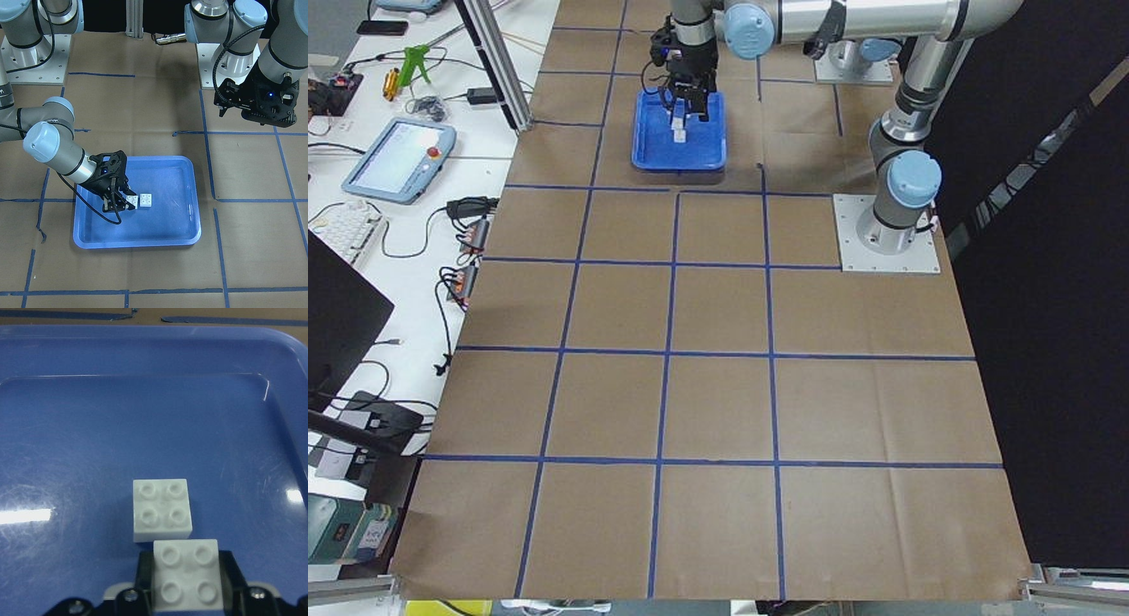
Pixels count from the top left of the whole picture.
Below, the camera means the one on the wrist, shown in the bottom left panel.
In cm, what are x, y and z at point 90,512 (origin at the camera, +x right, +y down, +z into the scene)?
(-3.9, 3.1, 18.3)

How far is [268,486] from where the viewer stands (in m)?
0.201

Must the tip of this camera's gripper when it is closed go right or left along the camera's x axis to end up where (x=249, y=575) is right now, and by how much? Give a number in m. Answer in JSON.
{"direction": "right", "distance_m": 0.038}

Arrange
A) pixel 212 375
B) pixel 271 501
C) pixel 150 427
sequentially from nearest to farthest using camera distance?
pixel 271 501 < pixel 150 427 < pixel 212 375

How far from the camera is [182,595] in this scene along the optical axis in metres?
0.136

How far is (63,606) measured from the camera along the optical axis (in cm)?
10.6

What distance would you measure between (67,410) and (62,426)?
0.014 meters

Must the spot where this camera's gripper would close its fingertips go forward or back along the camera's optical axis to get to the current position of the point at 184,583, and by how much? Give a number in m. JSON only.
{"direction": "back", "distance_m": 0.021}

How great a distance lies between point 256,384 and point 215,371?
3.7 centimetres

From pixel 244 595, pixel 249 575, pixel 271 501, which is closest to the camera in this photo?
pixel 244 595

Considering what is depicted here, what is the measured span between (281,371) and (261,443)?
6.7cm

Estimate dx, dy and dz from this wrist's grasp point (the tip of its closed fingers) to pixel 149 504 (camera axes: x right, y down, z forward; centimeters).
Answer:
(-1.9, -3.4, 0.7)

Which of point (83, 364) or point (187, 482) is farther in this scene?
point (83, 364)

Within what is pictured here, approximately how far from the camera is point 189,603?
0.134m

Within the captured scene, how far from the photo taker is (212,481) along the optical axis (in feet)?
0.656

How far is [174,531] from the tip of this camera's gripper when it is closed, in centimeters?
2.1

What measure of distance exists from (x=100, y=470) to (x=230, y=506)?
0.088 meters

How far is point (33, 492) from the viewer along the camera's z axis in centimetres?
18.7

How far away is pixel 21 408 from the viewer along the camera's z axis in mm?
219

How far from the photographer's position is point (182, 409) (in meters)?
0.229

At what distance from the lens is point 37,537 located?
17.3 centimetres

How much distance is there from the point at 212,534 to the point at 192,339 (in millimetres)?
146

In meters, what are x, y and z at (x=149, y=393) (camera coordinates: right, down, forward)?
(-0.003, -0.054, 0.235)

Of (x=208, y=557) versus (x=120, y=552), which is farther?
(x=120, y=552)

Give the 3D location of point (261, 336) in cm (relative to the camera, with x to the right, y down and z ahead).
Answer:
(8.5, -10.0, 23.4)

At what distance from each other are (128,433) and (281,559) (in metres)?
0.128
